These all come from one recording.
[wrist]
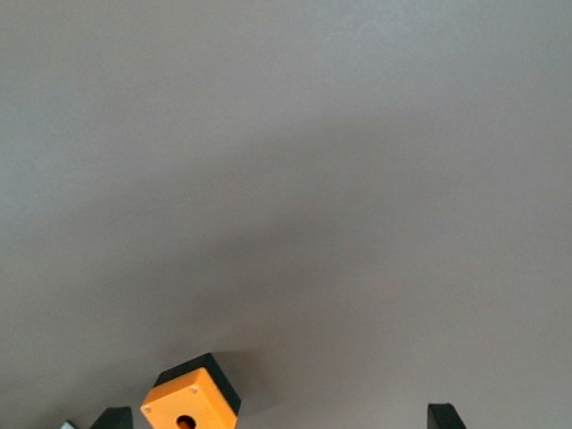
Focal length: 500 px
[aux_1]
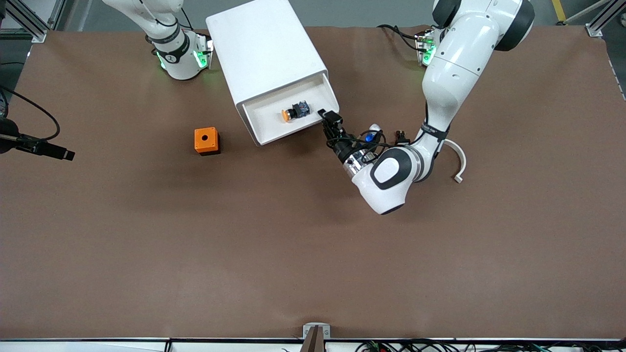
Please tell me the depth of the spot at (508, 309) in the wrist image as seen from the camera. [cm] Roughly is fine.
53
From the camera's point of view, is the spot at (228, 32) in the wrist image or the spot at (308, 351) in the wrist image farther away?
spot at (308, 351) in the wrist image
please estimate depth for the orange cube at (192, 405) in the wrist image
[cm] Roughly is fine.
52
